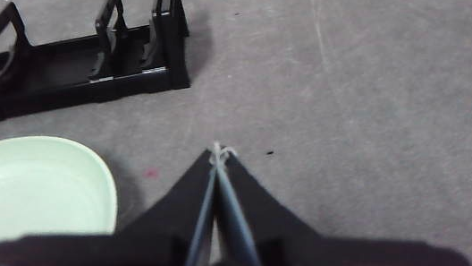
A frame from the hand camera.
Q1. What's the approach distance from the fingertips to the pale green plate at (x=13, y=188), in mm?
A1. 143 millimeters more.

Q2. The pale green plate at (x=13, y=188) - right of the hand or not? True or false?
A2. False

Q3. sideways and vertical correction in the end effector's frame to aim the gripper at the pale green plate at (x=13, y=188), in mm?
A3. The gripper should go 157 millimeters to the left and 116 millimeters down.

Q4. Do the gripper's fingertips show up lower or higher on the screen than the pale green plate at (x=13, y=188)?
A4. In the picture, the gripper's fingertips appear higher than the pale green plate at (x=13, y=188).

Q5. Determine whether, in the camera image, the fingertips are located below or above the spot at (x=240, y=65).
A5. In the camera image, the fingertips are below the spot at (x=240, y=65).

